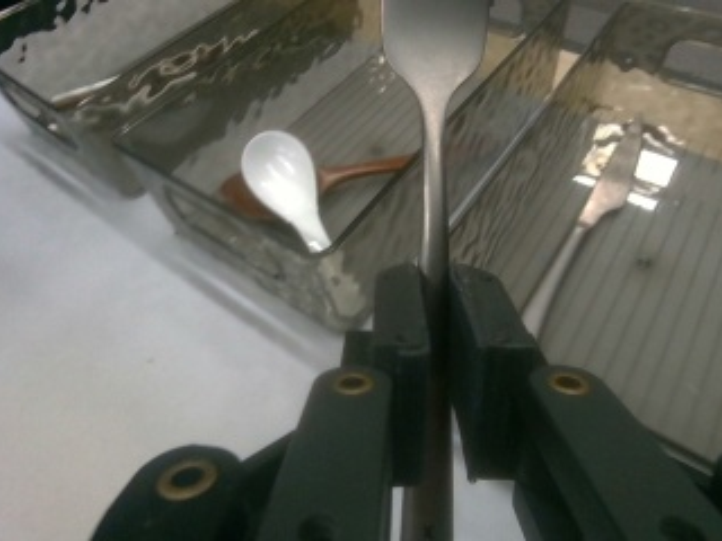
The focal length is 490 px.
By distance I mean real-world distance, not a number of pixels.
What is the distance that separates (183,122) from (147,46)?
8.57 inches

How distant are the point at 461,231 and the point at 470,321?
0.14 meters

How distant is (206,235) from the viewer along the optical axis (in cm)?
28.1

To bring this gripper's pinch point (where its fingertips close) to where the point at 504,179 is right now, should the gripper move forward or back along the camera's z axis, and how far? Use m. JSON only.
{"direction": "forward", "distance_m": 0.120}

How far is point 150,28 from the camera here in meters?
0.45

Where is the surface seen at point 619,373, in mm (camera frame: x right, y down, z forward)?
(128, 51, 235)

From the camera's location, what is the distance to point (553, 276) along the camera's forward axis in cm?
27.1

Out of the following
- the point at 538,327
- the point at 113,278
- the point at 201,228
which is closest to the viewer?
the point at 538,327

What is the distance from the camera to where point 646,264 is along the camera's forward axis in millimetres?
267

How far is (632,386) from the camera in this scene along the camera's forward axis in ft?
0.76

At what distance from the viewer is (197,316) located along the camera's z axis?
0.29 m

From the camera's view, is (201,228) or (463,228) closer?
(463,228)

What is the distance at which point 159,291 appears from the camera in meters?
0.30

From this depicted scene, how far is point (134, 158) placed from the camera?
25.7cm

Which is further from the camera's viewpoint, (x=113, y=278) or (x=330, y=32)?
(x=330, y=32)

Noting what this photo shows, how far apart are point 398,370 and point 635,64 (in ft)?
1.11

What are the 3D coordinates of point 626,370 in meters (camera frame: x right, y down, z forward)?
(0.131, 0.050, 0.235)

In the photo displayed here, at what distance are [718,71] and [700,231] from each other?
0.10m

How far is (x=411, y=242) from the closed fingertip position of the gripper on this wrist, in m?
0.16

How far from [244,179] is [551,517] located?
0.29m

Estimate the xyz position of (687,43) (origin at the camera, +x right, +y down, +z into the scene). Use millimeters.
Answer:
(201, -140, 289)

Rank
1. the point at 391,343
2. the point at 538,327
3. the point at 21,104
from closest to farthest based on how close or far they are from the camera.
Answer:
the point at 391,343, the point at 538,327, the point at 21,104

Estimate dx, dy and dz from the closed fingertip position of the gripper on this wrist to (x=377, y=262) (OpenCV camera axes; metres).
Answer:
(-0.007, -0.011, 0.138)

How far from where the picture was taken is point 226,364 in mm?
269

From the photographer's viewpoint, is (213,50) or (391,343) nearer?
(391,343)

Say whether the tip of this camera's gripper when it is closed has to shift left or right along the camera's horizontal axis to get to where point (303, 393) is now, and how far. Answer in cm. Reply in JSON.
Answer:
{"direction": "left", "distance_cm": 4.5}

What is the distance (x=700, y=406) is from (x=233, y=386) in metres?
0.23
